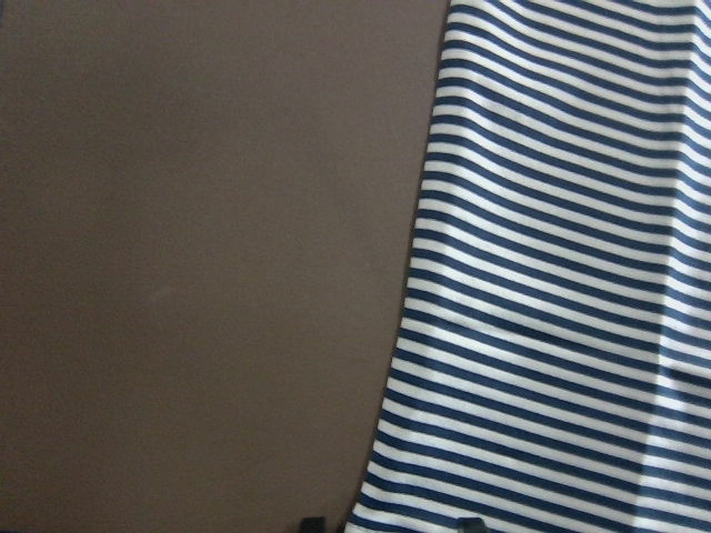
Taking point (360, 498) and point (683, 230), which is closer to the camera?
point (360, 498)

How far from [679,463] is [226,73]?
0.636 feet

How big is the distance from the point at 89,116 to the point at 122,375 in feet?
0.268

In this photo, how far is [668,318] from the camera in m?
0.172

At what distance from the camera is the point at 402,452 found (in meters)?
0.157

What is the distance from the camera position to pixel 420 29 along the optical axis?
175mm

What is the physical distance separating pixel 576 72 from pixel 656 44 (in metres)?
0.033

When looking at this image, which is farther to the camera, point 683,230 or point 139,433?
point 683,230

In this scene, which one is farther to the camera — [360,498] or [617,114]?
[617,114]

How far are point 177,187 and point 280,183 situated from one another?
3.2 centimetres

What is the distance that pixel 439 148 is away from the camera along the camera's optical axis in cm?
16.9

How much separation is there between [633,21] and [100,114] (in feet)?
0.605

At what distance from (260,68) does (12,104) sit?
7.8 centimetres

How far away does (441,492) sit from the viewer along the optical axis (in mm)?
157

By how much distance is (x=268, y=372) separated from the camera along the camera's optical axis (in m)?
0.158

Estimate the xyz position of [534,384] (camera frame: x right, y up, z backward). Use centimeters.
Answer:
(5.7, -3.7, -16.5)

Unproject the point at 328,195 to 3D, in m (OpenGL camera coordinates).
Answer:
(-0.009, 0.024, -0.165)

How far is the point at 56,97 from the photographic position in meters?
0.162

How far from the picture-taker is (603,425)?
0.165 m

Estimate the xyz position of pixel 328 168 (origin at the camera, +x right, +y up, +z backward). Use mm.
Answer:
(-9, 33, -166)

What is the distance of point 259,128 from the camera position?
0.166 m
